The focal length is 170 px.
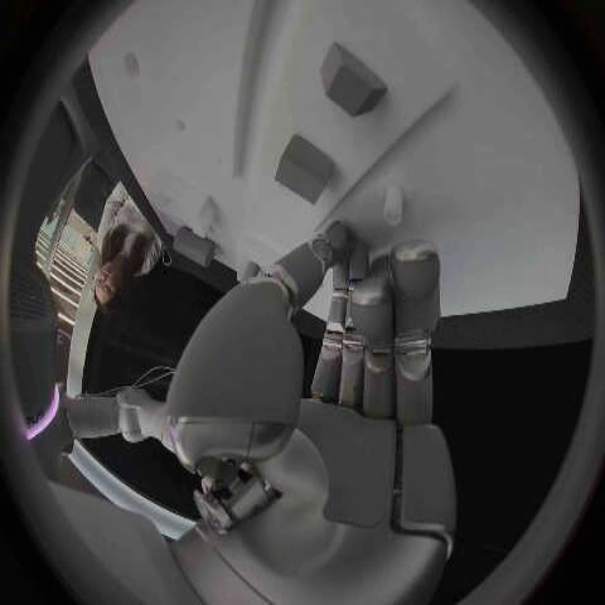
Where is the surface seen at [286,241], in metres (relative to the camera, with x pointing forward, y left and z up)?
(0.145, 0.017, 0.043)

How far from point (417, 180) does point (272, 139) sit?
0.231ft

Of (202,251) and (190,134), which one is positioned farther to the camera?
(202,251)

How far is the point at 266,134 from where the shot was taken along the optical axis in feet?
0.214

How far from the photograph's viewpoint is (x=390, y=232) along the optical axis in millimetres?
99

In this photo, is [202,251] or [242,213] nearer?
[242,213]

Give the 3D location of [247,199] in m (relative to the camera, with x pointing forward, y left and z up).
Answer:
(0.121, 0.045, 0.064)

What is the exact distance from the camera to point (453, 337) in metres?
0.175

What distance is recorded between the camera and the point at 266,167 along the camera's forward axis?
83 mm

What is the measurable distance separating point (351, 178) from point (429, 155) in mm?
37

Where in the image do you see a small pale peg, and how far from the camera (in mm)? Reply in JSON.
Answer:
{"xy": [393, 203], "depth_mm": 70}

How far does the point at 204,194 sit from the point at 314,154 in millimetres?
118

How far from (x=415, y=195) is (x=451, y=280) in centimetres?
7.0

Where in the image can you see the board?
[504, 214]

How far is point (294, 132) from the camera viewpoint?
0.062 m

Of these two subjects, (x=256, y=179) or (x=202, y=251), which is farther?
(x=202, y=251)

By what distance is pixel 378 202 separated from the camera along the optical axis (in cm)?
8.5

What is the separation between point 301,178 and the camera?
6.2 centimetres

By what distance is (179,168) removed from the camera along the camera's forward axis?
0.101m
